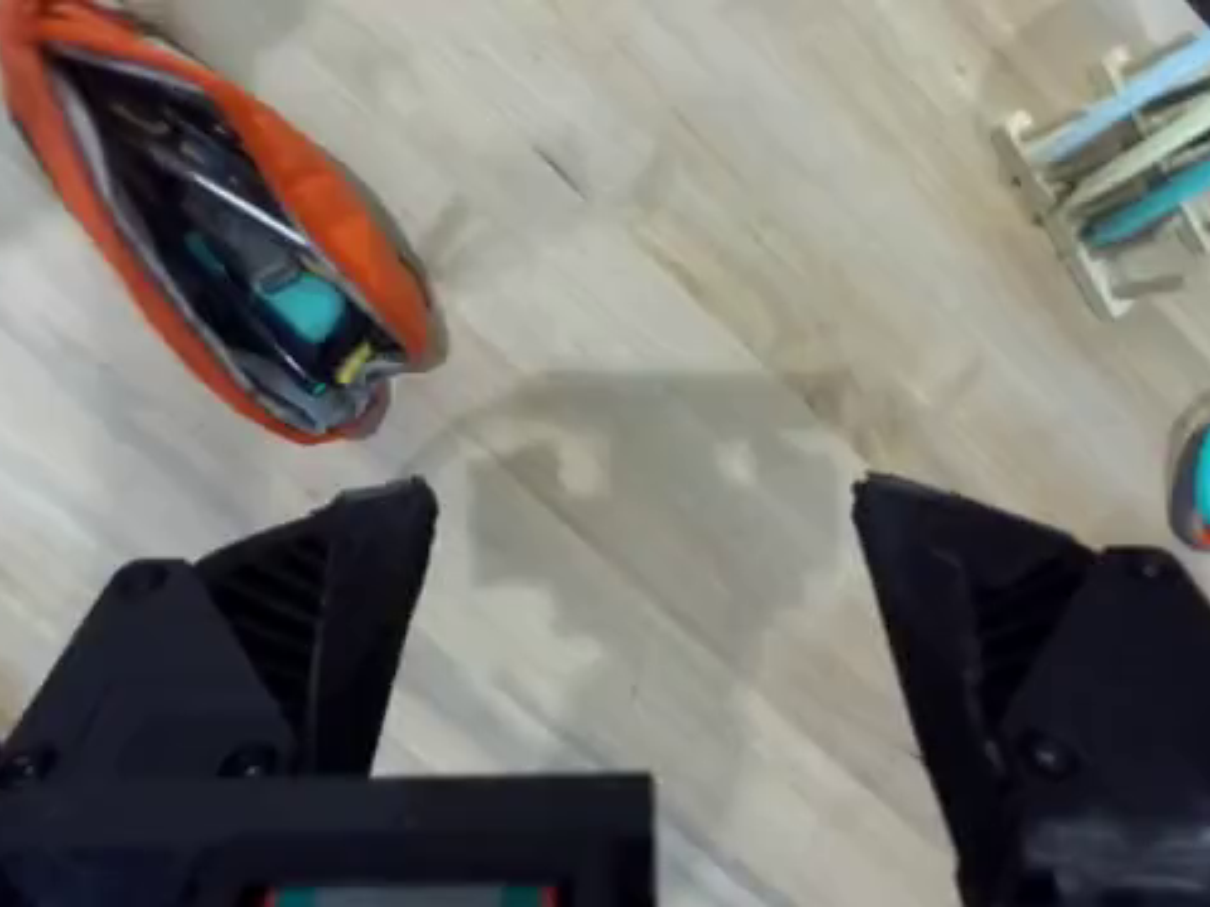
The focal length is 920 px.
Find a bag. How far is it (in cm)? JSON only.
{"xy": [122, 228], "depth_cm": 36.7}
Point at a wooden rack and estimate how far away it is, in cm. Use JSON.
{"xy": [1065, 233], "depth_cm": 50.4}
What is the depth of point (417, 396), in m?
0.479
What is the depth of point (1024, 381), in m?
0.522
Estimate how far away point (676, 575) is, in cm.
50.3
